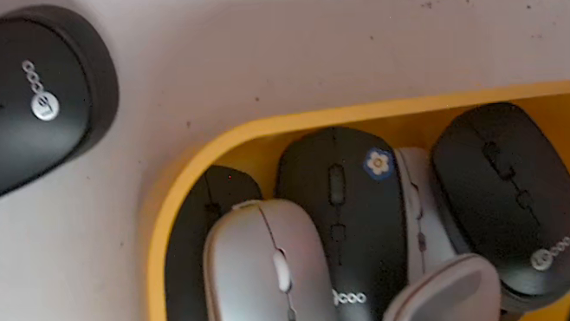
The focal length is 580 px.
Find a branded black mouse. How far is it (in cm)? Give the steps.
Pixel: (518, 218)
Opposite edges: (454, 238), (569, 173)
Span in the image = sqrt((569 - 454)**2 + (238 - 173)**2) = 132 px
Real span ~ 6.2 cm
Distance from the camera = focal length * real span / span in the image = 580 * 6.2 / 132 = 27.2 cm
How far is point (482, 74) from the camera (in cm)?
32.2
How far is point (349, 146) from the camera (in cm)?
25.8
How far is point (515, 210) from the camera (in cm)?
26.3
